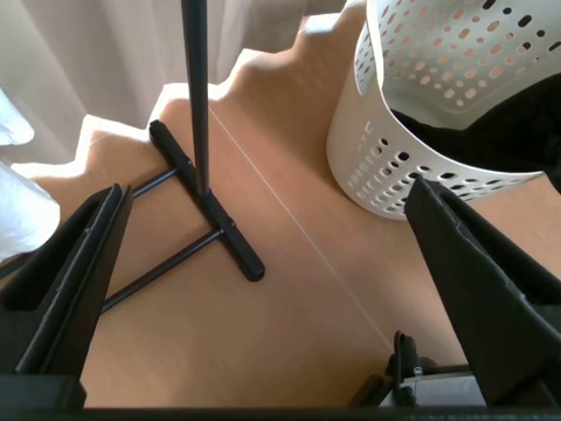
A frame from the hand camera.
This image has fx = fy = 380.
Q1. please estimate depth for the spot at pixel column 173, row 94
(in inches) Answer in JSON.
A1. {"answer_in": 34.3}

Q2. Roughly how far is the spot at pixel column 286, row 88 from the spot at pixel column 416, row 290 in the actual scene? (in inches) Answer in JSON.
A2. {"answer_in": 21.6}

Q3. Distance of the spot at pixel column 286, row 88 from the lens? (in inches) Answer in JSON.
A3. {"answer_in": 37.1}

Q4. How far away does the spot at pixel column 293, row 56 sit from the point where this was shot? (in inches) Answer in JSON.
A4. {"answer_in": 38.4}

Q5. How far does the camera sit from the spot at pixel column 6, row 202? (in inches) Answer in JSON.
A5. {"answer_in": 13.2}

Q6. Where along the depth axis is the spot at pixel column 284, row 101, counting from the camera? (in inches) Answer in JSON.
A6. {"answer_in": 36.5}

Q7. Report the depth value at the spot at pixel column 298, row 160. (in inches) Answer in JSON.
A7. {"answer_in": 34.6}

